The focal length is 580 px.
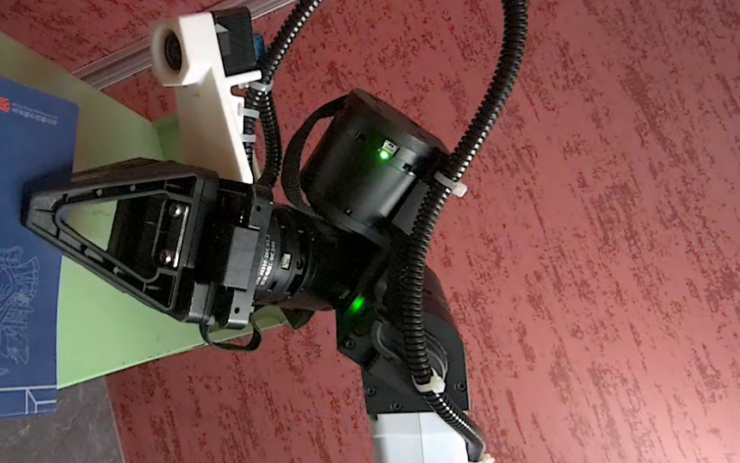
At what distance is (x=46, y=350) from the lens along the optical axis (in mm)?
223

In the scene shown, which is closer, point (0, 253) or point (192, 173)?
point (0, 253)

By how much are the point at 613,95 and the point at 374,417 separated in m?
0.608

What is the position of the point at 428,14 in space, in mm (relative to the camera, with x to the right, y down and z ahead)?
(73, -285, 855)

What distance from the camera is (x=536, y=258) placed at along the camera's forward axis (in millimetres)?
851

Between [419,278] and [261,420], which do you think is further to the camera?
[261,420]

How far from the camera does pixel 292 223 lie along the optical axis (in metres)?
0.322

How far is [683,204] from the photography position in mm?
843

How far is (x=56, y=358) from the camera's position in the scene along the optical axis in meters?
0.227

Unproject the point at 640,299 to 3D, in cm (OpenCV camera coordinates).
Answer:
(30.7, 7.3, 84.7)

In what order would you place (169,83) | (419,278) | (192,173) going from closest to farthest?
(192,173) → (169,83) → (419,278)

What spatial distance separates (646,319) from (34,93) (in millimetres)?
784

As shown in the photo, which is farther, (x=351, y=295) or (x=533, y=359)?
(x=533, y=359)

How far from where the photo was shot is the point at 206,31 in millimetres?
269

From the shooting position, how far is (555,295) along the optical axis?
0.850 meters

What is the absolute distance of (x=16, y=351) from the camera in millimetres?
206

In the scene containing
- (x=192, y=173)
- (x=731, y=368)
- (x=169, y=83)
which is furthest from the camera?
(x=731, y=368)

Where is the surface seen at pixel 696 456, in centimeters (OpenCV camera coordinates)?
(35.6, 24.1, 84.6)

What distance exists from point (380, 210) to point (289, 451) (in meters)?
0.624

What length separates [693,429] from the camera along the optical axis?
33.30 inches

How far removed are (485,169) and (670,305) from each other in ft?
0.824

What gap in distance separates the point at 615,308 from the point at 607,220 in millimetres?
101

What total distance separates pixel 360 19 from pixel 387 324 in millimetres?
616
